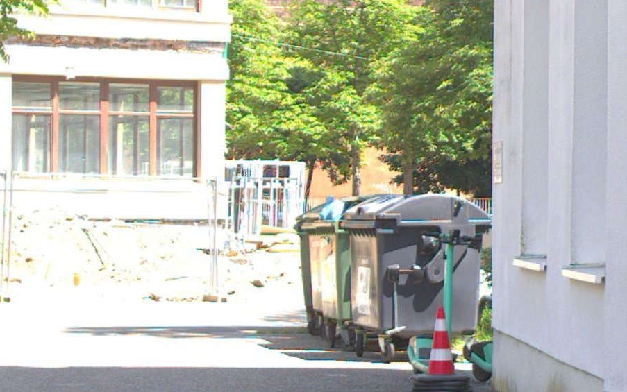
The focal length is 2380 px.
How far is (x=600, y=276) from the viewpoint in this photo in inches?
509

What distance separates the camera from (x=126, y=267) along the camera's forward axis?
4593cm

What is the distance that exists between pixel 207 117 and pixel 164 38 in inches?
92.9

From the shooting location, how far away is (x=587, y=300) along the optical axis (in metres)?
13.3

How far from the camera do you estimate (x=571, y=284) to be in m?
13.8

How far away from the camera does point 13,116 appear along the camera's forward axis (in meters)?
57.1

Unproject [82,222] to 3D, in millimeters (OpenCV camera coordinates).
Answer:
(-4549, 516, 47033)

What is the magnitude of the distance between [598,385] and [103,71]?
46123 millimetres

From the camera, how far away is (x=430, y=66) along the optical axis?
69718 millimetres

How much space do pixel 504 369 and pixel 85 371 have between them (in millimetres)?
3375

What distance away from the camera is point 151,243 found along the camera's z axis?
155 ft

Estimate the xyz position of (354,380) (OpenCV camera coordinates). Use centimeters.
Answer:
(31, 141, 1823)

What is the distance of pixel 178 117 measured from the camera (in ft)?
195

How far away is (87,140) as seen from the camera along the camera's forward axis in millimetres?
68086

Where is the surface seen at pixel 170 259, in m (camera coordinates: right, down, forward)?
(-2.83, 1.26, 47.02)
